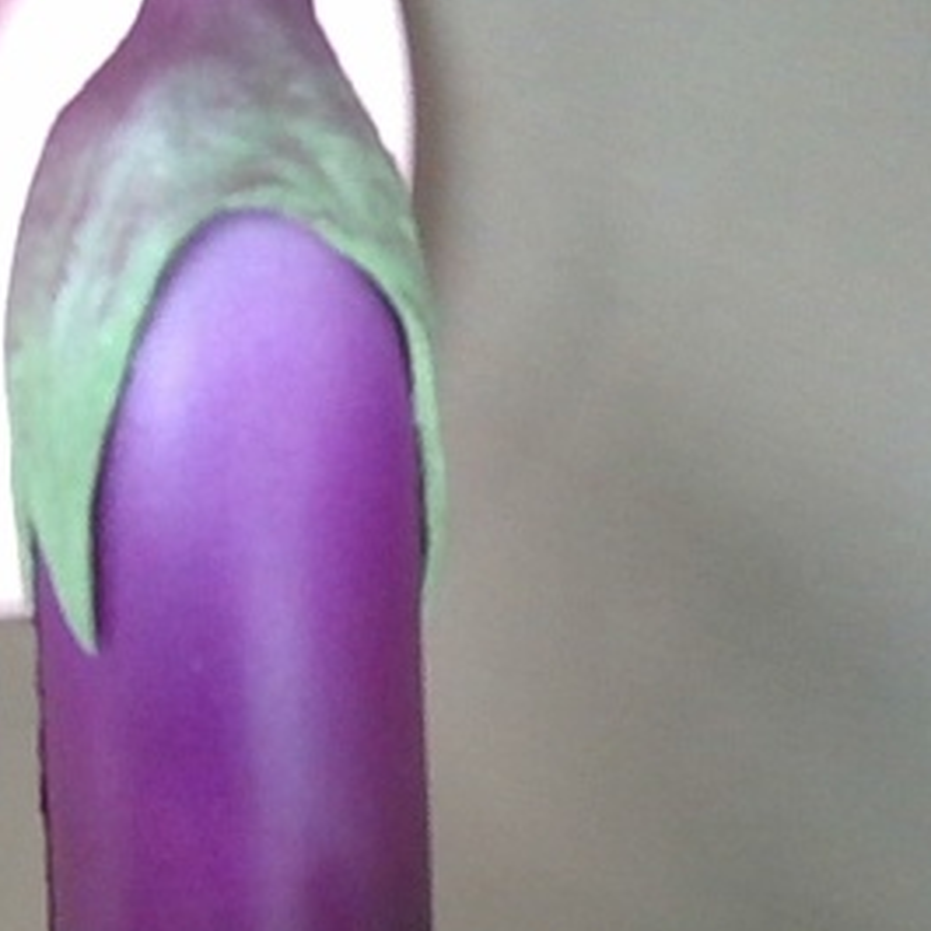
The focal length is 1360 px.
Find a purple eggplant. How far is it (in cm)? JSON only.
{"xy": [222, 362], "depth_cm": 10.4}
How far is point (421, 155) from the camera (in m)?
0.285
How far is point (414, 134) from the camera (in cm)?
28.4
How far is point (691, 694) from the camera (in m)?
0.303
